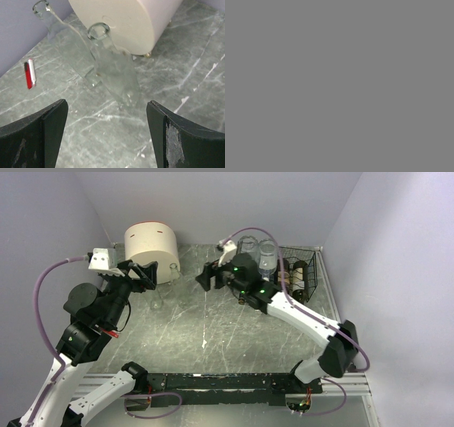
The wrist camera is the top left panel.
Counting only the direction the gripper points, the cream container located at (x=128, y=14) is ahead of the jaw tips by 22.6 cm.
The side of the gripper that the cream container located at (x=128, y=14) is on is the right.
